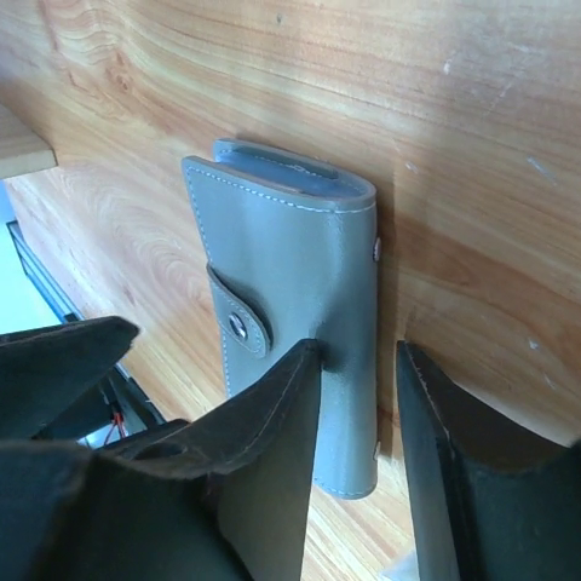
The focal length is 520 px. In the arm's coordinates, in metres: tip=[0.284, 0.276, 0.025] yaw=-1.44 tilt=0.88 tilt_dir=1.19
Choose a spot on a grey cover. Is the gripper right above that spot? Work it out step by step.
Grey cover: at (286, 217)
Spot straight below the gripper: (344, 350)
Gap right in the picture ≈ -0.012 m
Gap up in the picture ≈ 0.040 m
Picture right, in the arm's axes = (cos(yaw), sin(yaw)) = (cos(-1.44), sin(-1.44)) = (0.130, -0.991)
Picture up, in the arm's axes = (-sin(yaw), cos(yaw)) = (0.991, 0.130)
Move = gap right × picture right + gap up × picture up = -0.012 × (0.130, -0.991) + 0.040 × (0.991, 0.130) = (0.038, 0.017) m
Goal = tip + move = (0.284, 0.276) + (0.038, 0.017) = (0.322, 0.293) m
Length of the move = √(0.038² + 0.017²) = 0.042 m
Lined up (within 0.02 m)? 0.042 ≥ 0.02, so no
